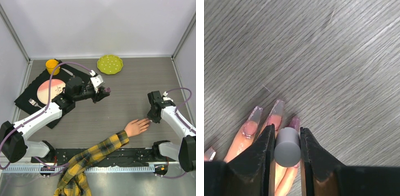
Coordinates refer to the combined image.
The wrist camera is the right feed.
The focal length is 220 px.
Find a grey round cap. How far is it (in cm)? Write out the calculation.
Pixel: (287, 147)
Edges: (287, 127), (287, 167)
Size in pixels = 167 − 127 = 40 px
Real size ≈ 2.4 cm
Distance = focal length × real size ÷ size in pixels = 220 × 2.4 ÷ 40 = 13.2 cm
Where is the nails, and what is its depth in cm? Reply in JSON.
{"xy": [277, 108], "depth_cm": 16.6}
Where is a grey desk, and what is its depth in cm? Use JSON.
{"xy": [365, 40], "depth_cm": 15.7}
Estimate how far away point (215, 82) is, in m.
0.17
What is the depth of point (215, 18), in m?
0.15
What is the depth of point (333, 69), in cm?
16.6
